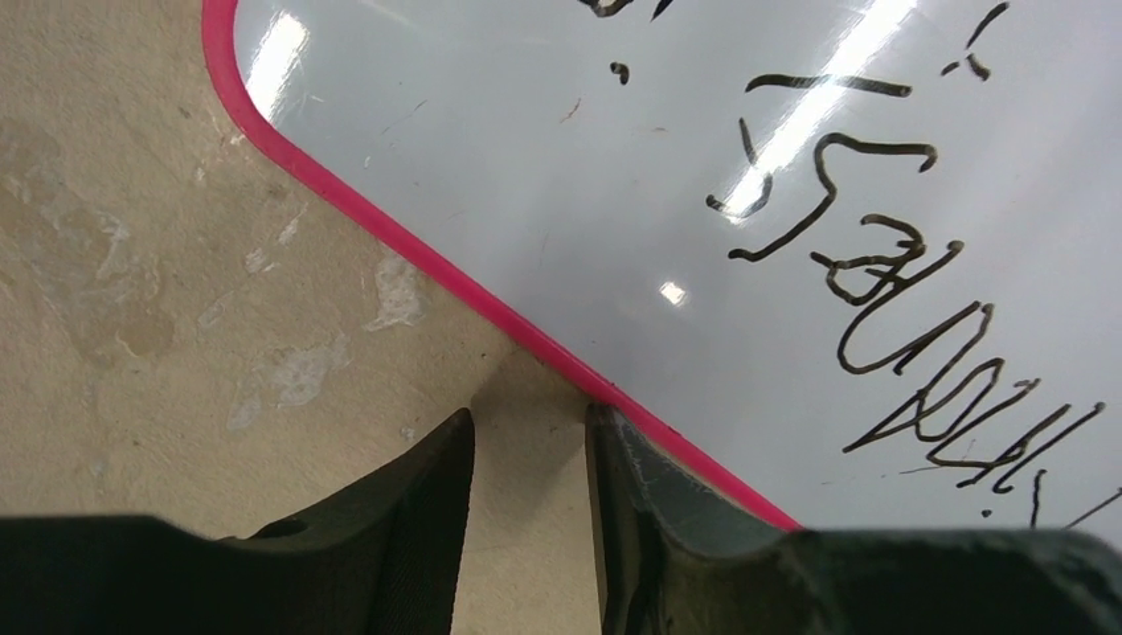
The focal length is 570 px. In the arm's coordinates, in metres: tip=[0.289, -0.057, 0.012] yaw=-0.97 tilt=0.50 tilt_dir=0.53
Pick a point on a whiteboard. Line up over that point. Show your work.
Whiteboard: at (769, 201)
Going straight down, the gripper lands at: (539, 408)
Offset right in the image ≈ 0.054 m
Offset up in the image ≈ 0.055 m
Image right, in the arm's axes = (cos(yaw), sin(yaw)) = (cos(-0.97), sin(-0.97)) = (0.565, -0.825)
Image up, in the arm's axes = (-sin(yaw), cos(yaw)) = (0.825, 0.565)
Move = offset right * image right + offset up * image up = 0.054 * (0.565, -0.825) + 0.055 * (0.825, 0.565) = (0.076, -0.013) m
New position = tip + move = (0.289, -0.057) + (0.076, -0.013) = (0.365, -0.070) m
Distance to move = sqrt(0.076^2 + (-0.013)^2) = 0.077 m
Lined up before moving (within 0.02 m)? 0.077 >= 0.02, so no
